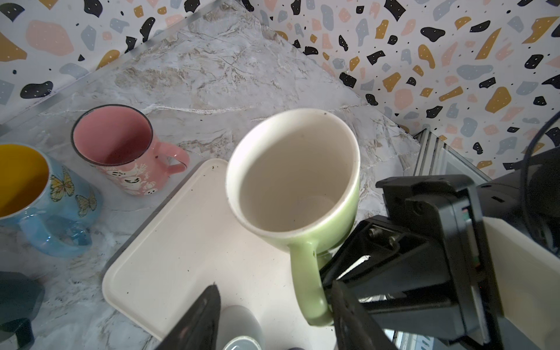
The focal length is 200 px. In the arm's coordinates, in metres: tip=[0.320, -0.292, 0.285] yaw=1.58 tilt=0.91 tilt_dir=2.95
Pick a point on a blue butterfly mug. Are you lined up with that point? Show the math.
Blue butterfly mug: pixel (60, 194)
Spot straight below the gripper: (234, 283)
Error right in the picture ≈ -0.218 m
Error up in the picture ≈ 0.094 m
Picture right, in the arm's axes = (cos(yaw), sin(yaw)) = (cos(1.58), sin(1.58)) = (-0.009, 1.000)
Picture up, in the arm's axes = (-sin(yaw), cos(yaw)) = (-1.000, -0.009)
Move = error right · picture right + error up · picture up = -0.218 · (-0.009, 1.000) + 0.094 · (-1.000, -0.009) = (-0.092, -0.219) m
Goal = tip + move = (0.320, -0.292) + (-0.092, -0.219) = (0.228, -0.511) m
Length of the move = √((-0.092)² + (-0.219)²) = 0.238 m
Lined up (within 0.02 m)? 0.238 ≥ 0.02, so no
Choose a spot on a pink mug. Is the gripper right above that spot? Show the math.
Pink mug: pixel (121, 152)
Spot straight below the gripper: (234, 283)
Error right in the picture ≈ -0.192 m
Error up in the picture ≈ 0.177 m
Picture right, in the arm's axes = (cos(yaw), sin(yaw)) = (cos(1.58), sin(1.58)) = (-0.009, 1.000)
Picture up, in the arm's axes = (-sin(yaw), cos(yaw)) = (-1.000, -0.009)
Move = error right · picture right + error up · picture up = -0.192 · (-0.009, 1.000) + 0.177 · (-1.000, -0.009) = (-0.175, -0.194) m
Goal = tip + move = (0.320, -0.292) + (-0.175, -0.194) = (0.145, -0.486) m
Length of the move = √((-0.175)² + (-0.194)²) = 0.261 m
Lined up (within 0.02 m)? 0.261 ≥ 0.02, so no
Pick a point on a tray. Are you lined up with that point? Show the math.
Tray: pixel (181, 242)
Spot straight below the gripper: (234, 283)
Error right in the picture ≈ -0.093 m
Error up in the picture ≈ 0.059 m
Picture right, in the arm's axes = (cos(yaw), sin(yaw)) = (cos(1.58), sin(1.58)) = (-0.009, 1.000)
Picture up, in the arm's axes = (-sin(yaw), cos(yaw)) = (-1.000, -0.009)
Move = error right · picture right + error up · picture up = -0.093 · (-0.009, 1.000) + 0.059 · (-1.000, -0.009) = (-0.058, -0.094) m
Goal = tip + move = (0.320, -0.292) + (-0.058, -0.094) = (0.262, -0.386) m
Length of the move = √((-0.058)² + (-0.094)²) = 0.110 m
Lined up (within 0.02 m)? 0.110 ≥ 0.02, so no
